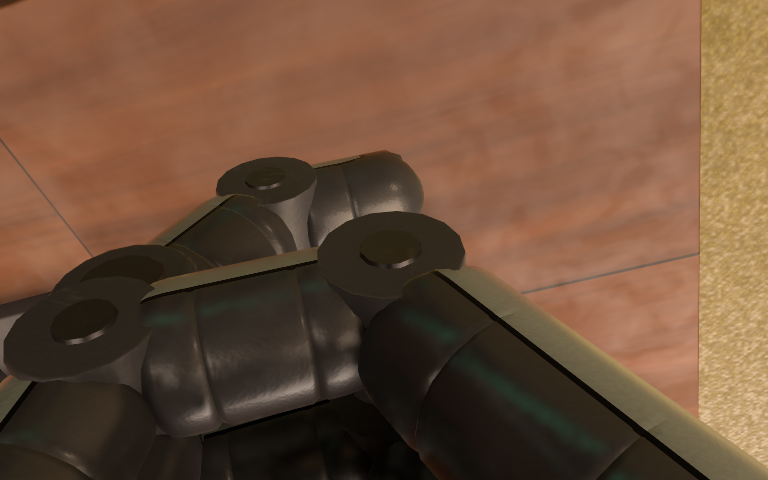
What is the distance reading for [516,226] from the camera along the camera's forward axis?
338mm

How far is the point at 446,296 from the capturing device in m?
0.062

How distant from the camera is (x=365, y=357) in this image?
64mm

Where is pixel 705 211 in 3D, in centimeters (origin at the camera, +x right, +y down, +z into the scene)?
(68.8, -6.1, 128.3)

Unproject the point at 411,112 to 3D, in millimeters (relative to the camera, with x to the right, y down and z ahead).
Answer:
(14, -63, 296)

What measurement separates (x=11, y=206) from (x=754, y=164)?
4.287 feet

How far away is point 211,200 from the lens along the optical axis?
0.341ft

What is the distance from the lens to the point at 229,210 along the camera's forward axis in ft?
0.325

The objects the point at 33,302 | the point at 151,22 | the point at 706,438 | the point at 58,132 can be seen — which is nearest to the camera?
the point at 706,438

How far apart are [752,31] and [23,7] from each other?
3.785 feet

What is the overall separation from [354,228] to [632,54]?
0.824 feet

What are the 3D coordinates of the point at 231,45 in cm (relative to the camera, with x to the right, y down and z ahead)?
(-7.0, -8.9, 27.5)

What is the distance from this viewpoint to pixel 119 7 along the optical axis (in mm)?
265

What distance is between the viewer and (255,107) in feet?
0.964

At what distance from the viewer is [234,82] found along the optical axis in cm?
28.6

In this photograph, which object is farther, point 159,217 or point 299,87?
point 159,217

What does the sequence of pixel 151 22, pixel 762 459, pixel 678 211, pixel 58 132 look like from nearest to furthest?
pixel 151 22, pixel 58 132, pixel 678 211, pixel 762 459

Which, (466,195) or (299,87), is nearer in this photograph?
(299,87)

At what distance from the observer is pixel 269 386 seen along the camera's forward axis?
64 mm

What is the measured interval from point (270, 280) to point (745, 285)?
63.08 inches

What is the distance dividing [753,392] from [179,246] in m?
1.928

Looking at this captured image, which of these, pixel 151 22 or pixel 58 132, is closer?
pixel 151 22
